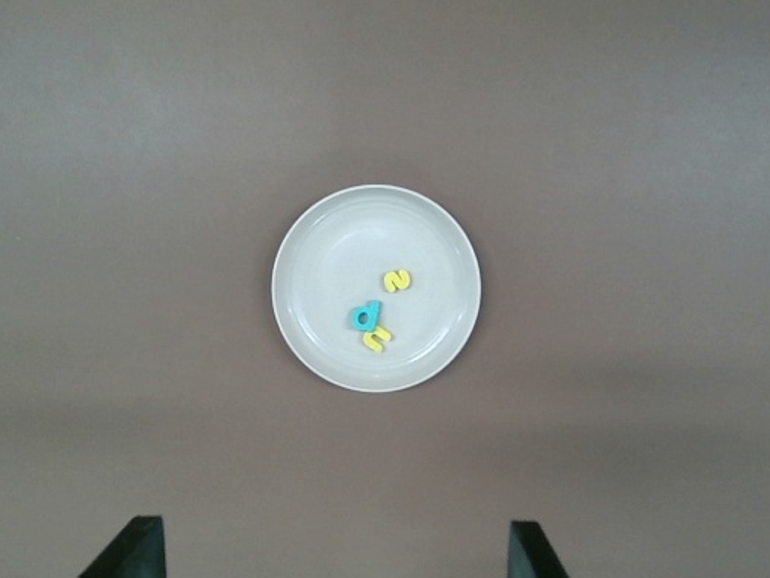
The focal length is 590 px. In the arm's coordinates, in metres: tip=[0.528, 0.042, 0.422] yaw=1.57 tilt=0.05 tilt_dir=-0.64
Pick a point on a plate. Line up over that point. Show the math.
Plate: at (365, 233)
Going straight down, the gripper lands at: (378, 314)
Error right in the picture ≈ -0.012 m
Error up in the picture ≈ 0.078 m
Picture right, in the arm's axes = (cos(yaw), sin(yaw)) = (cos(1.57), sin(1.57)) = (0.001, 1.000)
Picture up, in the arm's axes = (-sin(yaw), cos(yaw)) = (-1.000, 0.001)
Move = error right · picture right + error up · picture up = -0.012 · (0.001, 1.000) + 0.078 · (-1.000, 0.001) = (-0.078, -0.012) m
Target = tip + move = (0.528, 0.042) + (-0.078, -0.012) = (0.450, 0.030) m
Length of the move = √((-0.078)² + (-0.012)²) = 0.079 m
Lined up already (within 0.02 m)? 0.079 ≥ 0.02, so no
